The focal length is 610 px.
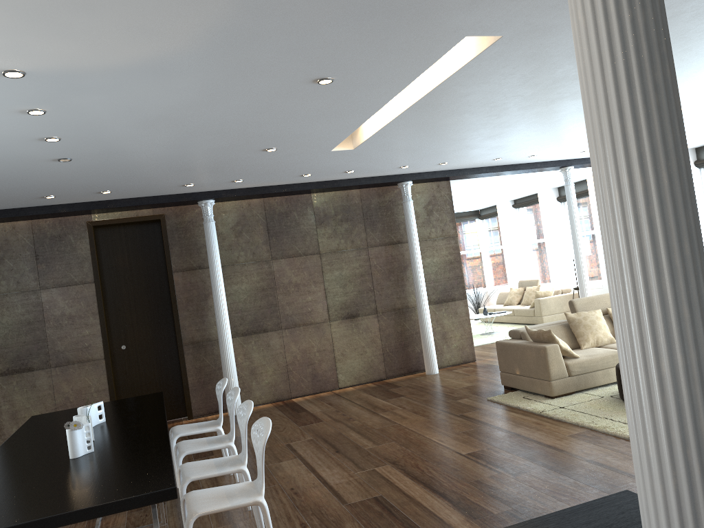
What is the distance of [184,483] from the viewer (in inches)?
157

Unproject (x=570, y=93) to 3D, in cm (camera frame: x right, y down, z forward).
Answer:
(202, -157, 561)

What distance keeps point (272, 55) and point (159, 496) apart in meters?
2.52

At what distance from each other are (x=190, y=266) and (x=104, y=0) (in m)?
5.86

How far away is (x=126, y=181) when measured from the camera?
673cm

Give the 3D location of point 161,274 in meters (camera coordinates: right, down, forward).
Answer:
(-2.64, 0.15, 8.46)

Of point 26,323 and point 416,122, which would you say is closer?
point 416,122

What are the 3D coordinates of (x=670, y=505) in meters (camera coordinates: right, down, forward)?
(0.56, 0.42, 1.07)

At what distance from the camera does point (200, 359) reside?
27.3 feet

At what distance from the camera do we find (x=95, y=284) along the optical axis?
7.96 metres

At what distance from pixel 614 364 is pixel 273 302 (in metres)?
4.51

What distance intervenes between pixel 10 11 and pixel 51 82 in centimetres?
92

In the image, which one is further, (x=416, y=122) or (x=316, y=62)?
(x=416, y=122)

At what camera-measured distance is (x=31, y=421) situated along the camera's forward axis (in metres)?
5.49

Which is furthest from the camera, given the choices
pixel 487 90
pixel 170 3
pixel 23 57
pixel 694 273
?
pixel 487 90

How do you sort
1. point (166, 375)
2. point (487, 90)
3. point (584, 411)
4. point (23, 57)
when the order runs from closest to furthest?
1. point (23, 57)
2. point (487, 90)
3. point (584, 411)
4. point (166, 375)

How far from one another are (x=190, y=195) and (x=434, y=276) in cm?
387

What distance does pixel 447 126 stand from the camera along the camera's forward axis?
20.4 ft

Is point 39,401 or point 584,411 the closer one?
point 584,411

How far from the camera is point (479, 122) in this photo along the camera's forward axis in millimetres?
6279

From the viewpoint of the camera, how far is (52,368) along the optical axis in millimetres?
7742

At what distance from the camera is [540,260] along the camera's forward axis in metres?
15.5

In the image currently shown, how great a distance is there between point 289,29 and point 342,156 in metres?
3.72
